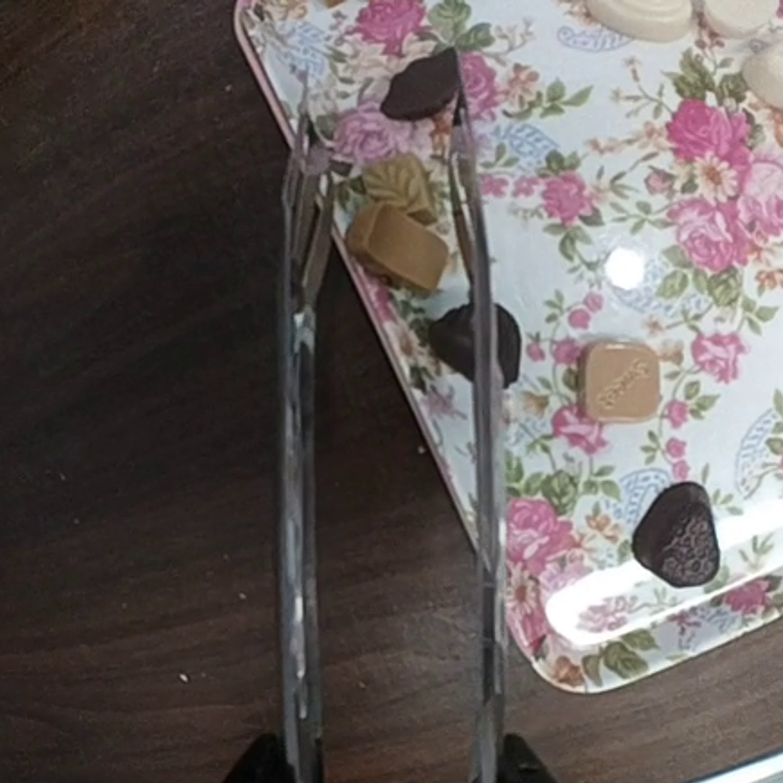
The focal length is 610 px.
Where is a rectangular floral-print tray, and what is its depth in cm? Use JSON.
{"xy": [668, 215], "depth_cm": 17.7}
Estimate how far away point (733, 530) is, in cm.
18.5
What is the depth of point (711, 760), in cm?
20.2
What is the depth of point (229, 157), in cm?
21.0
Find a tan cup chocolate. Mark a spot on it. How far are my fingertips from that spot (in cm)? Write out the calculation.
Where the fingertips would meet: at (389, 763), depth ≈ 9.3 cm
Tan cup chocolate: at (621, 369), depth ≈ 17.8 cm
Forward = object depth - fingertip depth = 17.8 - 9.3 = 8.5 cm
Right of the fingertips ≈ 7.3 cm
Down from the fingertips ≈ -7.8 cm
Total distance = √(forward² + right² + down²) = √(8.5² + 7.3² + (-7.8)²) = 13.7 cm
